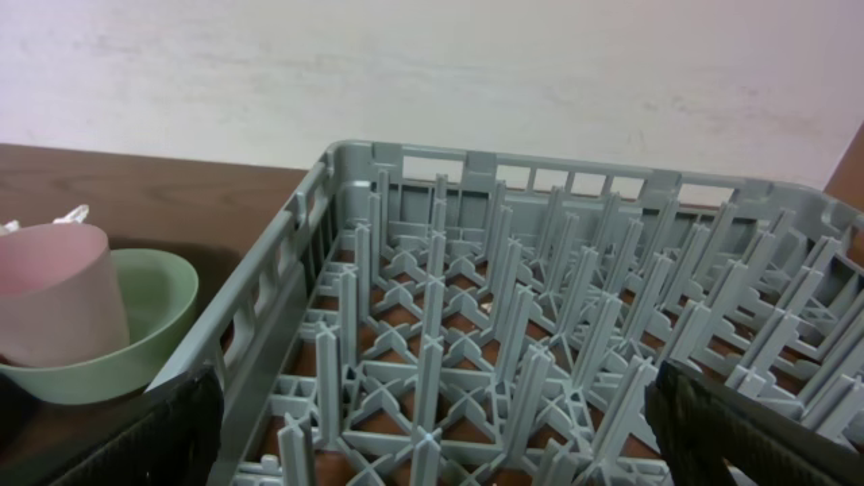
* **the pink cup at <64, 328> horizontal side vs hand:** left
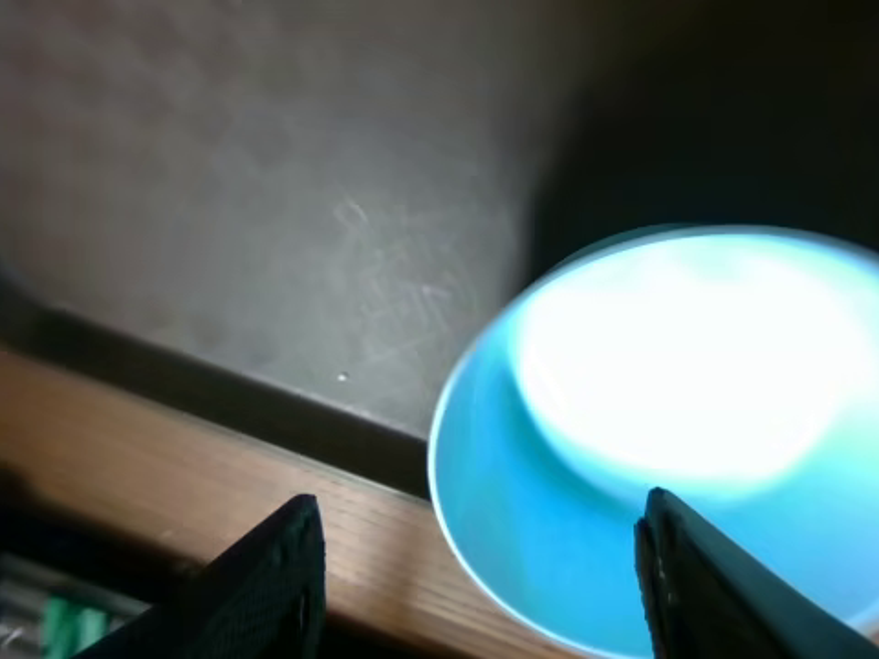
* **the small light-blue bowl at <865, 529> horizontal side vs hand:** right
